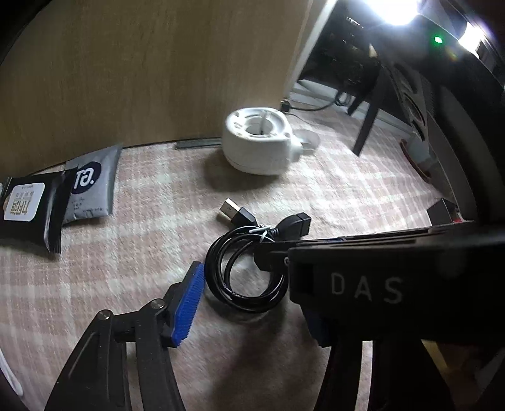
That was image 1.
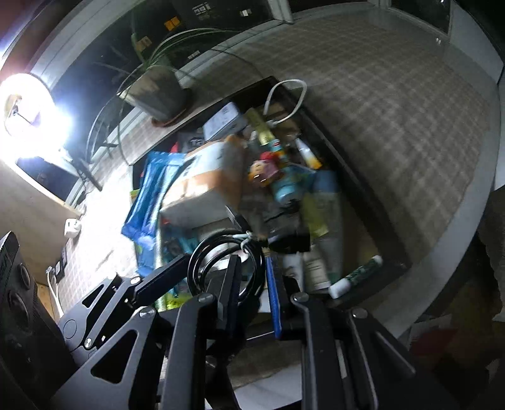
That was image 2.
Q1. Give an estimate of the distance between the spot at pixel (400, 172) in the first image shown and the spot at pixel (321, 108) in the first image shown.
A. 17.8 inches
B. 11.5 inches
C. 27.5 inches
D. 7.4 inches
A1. D

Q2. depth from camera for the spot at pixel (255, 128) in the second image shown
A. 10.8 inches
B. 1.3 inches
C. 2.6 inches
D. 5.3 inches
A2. A

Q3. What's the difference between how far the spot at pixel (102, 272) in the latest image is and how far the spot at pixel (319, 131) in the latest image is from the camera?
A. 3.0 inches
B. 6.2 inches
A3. B

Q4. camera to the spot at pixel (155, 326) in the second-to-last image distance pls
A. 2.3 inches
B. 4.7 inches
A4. A

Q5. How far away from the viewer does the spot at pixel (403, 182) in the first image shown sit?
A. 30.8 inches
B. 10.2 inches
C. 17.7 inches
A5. B

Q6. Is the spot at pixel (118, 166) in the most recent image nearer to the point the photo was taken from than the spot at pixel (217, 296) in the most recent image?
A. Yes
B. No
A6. B

